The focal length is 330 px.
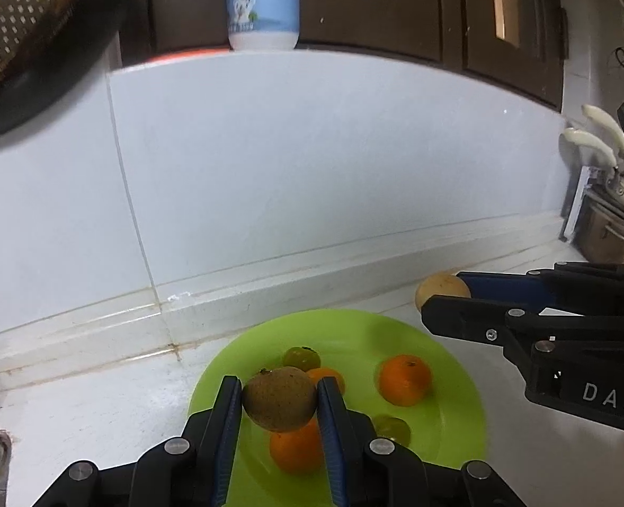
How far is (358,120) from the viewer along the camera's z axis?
0.268 metres

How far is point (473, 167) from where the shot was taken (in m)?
0.353

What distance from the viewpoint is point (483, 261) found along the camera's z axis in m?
0.423

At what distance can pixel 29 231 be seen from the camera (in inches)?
7.19

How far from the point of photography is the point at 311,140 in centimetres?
26.0

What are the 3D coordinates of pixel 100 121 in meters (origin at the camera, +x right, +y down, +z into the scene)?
(-0.143, -0.100, 0.180)

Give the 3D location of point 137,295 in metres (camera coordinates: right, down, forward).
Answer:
(-0.151, 0.033, 0.252)

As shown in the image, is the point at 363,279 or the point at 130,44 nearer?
the point at 130,44

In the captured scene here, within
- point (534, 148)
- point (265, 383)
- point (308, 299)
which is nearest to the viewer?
point (265, 383)

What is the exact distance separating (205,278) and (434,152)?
0.864 feet

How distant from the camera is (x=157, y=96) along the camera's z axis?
192mm

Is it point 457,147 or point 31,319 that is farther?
point 457,147

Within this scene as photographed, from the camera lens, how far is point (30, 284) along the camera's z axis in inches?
7.79

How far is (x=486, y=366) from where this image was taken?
0.260 metres

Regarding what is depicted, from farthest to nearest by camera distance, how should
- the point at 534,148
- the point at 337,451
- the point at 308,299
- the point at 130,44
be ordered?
the point at 534,148 > the point at 308,299 > the point at 130,44 > the point at 337,451

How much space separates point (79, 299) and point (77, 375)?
0.263 feet

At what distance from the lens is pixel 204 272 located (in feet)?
0.894

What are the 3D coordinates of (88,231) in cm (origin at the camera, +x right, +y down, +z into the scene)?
(-17.1, -2.3, 20.9)

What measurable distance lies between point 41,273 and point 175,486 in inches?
9.64

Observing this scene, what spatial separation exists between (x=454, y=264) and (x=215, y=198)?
304mm

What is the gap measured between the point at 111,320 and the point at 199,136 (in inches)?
6.83

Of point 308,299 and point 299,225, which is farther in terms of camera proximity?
point 308,299

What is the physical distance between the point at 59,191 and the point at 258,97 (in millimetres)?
164
